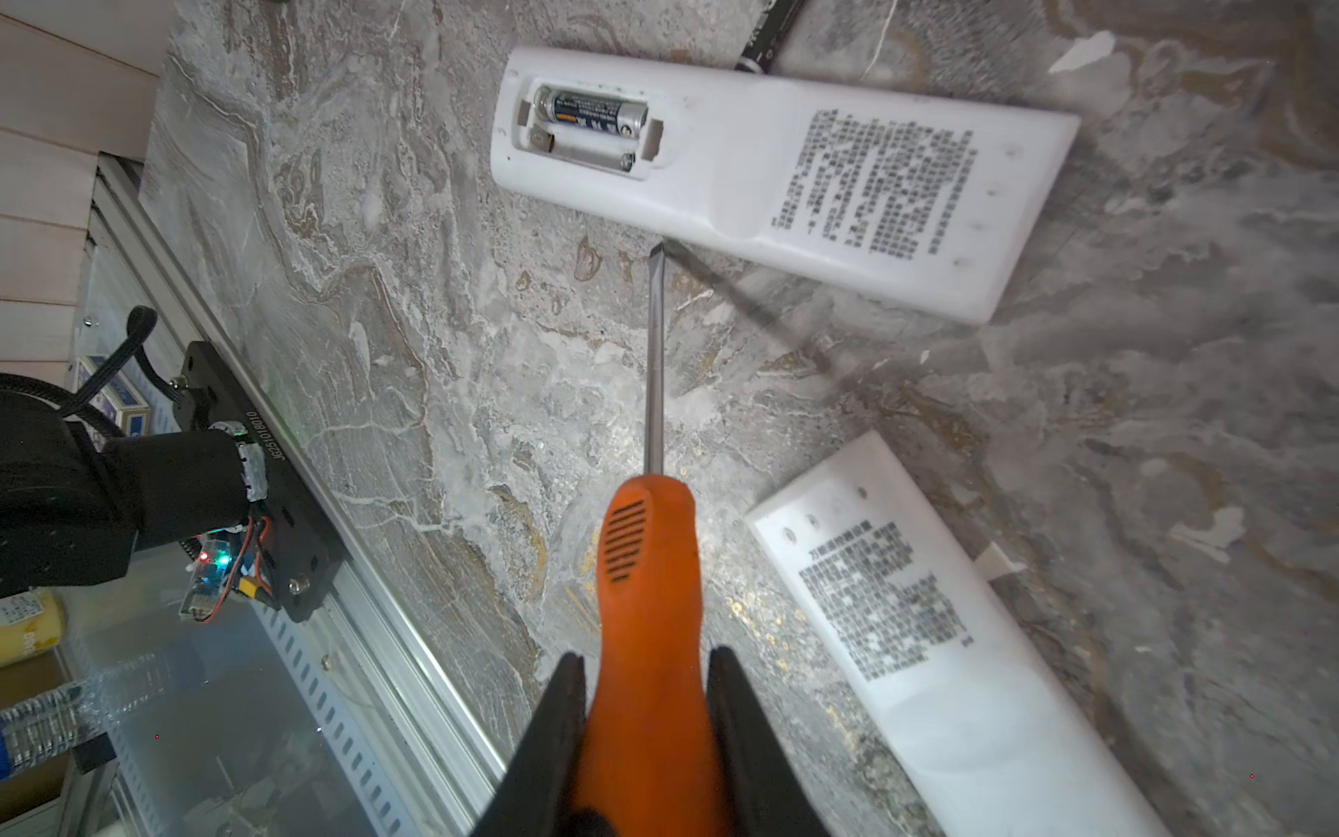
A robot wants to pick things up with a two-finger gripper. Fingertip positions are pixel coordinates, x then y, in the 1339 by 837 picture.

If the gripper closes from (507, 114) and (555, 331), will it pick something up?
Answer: No

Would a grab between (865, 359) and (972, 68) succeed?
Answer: No

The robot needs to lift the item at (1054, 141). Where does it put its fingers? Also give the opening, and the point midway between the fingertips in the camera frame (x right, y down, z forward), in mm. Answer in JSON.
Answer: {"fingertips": [[688, 283], [756, 50]], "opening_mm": 72, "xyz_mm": [28, -77, 160]}

